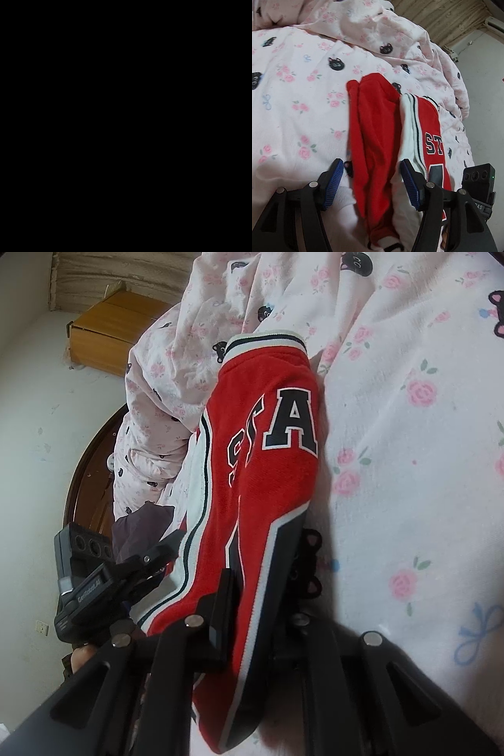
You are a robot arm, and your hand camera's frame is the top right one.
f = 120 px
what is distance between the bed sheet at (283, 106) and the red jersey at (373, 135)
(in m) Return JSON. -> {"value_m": 0.102}
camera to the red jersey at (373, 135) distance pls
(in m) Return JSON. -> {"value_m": 0.125}
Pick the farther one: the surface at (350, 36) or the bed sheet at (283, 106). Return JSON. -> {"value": "surface at (350, 36)"}
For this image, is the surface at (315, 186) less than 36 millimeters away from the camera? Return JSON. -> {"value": false}
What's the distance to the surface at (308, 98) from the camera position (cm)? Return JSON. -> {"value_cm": 11.5}
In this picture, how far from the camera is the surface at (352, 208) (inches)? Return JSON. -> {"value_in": 3.6}
